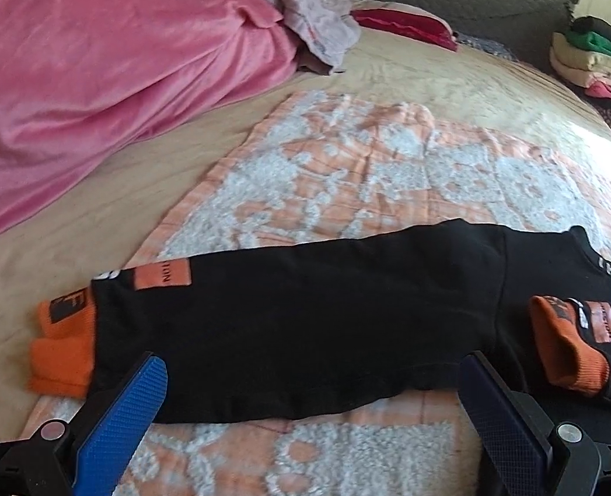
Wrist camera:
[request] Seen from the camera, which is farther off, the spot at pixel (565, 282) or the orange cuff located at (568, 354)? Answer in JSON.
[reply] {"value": "spot at pixel (565, 282)"}
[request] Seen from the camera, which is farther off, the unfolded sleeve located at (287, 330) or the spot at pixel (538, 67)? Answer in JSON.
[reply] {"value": "spot at pixel (538, 67)"}
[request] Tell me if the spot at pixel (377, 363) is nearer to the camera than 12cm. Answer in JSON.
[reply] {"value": false}
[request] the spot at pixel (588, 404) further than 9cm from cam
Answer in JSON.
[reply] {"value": true}
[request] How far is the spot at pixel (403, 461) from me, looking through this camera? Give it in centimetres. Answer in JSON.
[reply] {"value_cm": 17.1}
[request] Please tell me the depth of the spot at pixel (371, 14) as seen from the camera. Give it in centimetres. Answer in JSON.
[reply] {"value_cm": 127.5}
